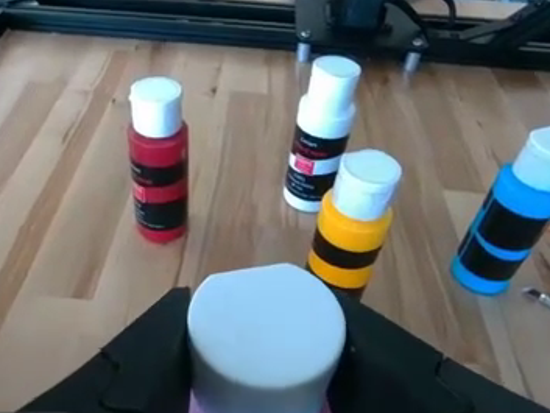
Need depth of pixel 505,360 from the camera. Report lengths in mm. Tell me briefly.
=> The range from the camera to pixel 505,360 is 280 mm.
From where the camera sits, does pixel 16,253 lie nearer than pixel 204,382? (Y/N)
=> N
Where along the depth axis is pixel 181,298, counting from the camera? Report lengths in mm. Tell me briefly.
=> In camera coordinates, pixel 181,298 has a depth of 98 mm.
Would pixel 477,17 be more than 1000 mm from the camera in this shot? (Y/N)
=> N
For this image, determine the depth of pixel 45,239. Report lengths in mm. Tell me briefly.
=> The camera sees pixel 45,239 at a depth of 303 mm.
How far back from the lens is pixel 384,223? Report lengths in mm. Tell me briefly.
=> The range from the camera to pixel 384,223 is 239 mm.
I need the actual distance from pixel 16,253 to pixel 505,360, not the on-screen one. Report lengths in mm. Tell me briefly.
=> The distance separating pixel 16,253 and pixel 505,360 is roughly 285 mm.
